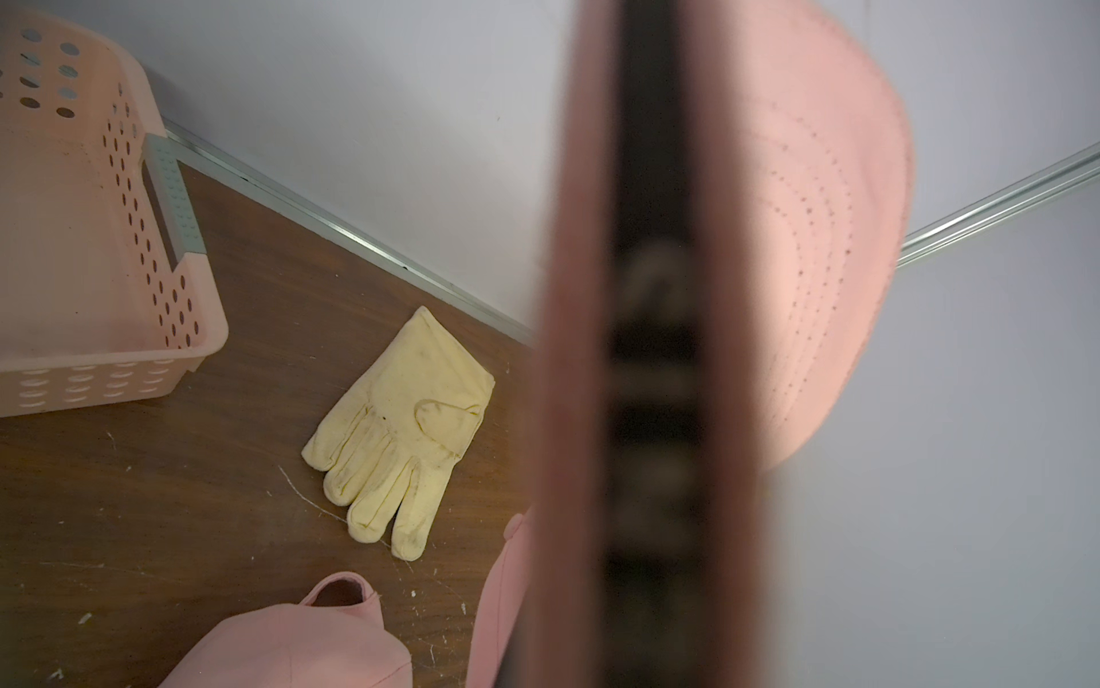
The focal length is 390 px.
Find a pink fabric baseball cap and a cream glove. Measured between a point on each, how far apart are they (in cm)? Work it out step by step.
Pink fabric baseball cap: at (284, 646), depth ≈ 21.0 cm
Cream glove: at (391, 438), depth ≈ 37.7 cm
Difference in the image plane ≈ 8.0 cm
Depth difference = 37.7 - 21.0 = 16.7 cm
Straight-line distance = √(difference in the image plane² + depth difference²) = √(8.0² + 16.7²) = 18.5 cm
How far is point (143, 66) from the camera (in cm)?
30.5
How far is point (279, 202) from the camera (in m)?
0.40
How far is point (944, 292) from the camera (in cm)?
52.9
